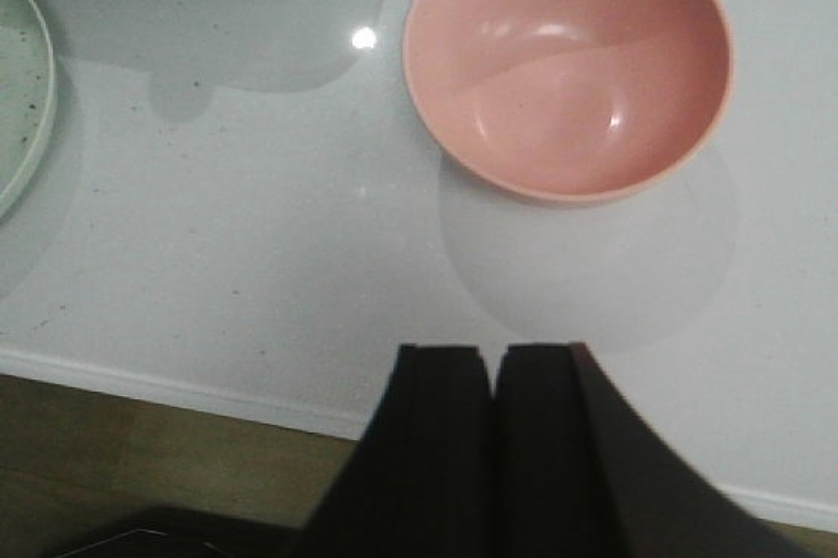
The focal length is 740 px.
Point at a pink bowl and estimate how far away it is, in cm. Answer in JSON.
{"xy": [569, 62], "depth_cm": 35.7}
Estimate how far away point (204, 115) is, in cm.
35.5
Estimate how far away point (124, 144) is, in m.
0.349
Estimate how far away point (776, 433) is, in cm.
30.9
